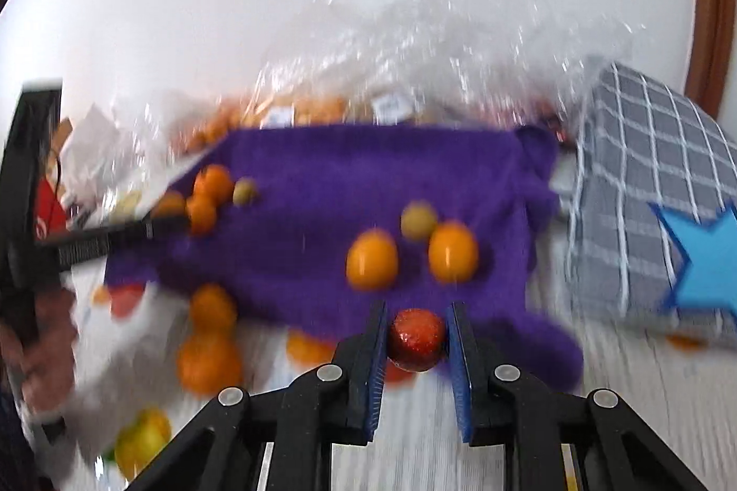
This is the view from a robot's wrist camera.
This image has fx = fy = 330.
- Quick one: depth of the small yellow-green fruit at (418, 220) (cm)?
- Depth: 21.9cm.
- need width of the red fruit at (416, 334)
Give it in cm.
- Looks like 1.9cm.
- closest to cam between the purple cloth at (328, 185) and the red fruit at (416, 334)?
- That would be the red fruit.
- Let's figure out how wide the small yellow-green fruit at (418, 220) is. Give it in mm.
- About 25mm across.
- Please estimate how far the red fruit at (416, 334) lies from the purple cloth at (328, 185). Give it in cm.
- ~22.2cm
